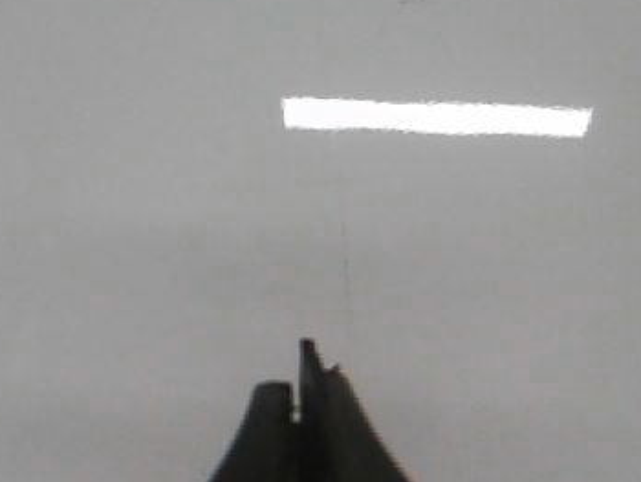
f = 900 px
* **depth to point (488, 195):** 0.318 m
* **closer: point (539, 356) or point (374, 446):** point (374, 446)
* **point (570, 118) distance from point (495, 151):** 0.028 m
